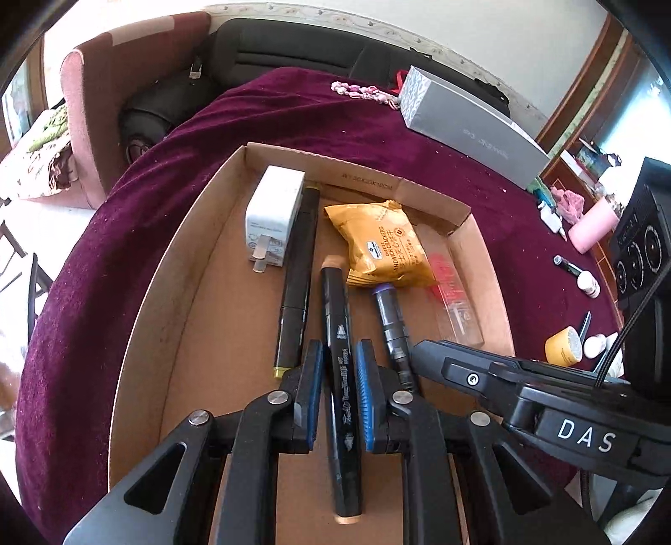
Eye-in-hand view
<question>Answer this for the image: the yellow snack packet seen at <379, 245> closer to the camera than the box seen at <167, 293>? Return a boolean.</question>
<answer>false</answer>
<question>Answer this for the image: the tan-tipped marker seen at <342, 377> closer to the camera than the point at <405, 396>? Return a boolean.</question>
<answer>false</answer>
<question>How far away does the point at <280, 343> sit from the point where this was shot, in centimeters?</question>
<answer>Around 11.8 cm.</answer>
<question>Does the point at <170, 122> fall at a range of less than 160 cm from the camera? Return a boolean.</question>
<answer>true</answer>
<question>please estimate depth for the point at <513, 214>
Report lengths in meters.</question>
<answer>0.313 m.</answer>
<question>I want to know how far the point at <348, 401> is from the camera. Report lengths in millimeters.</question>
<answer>Roughly 108 mm from the viewpoint.</answer>
